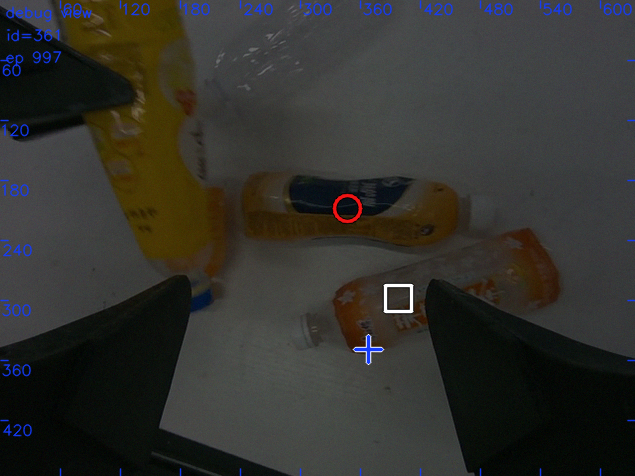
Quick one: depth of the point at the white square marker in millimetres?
309 mm
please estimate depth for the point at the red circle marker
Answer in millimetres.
324 mm
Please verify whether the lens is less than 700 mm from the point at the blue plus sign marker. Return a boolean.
true
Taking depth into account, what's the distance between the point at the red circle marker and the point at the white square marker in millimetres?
84 mm
